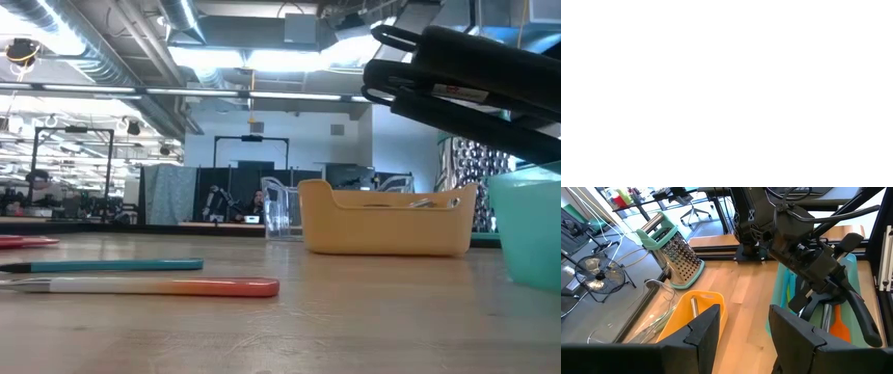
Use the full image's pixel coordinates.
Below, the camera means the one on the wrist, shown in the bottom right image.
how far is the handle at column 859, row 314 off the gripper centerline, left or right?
right by 193 millimeters
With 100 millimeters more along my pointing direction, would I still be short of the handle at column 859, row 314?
yes
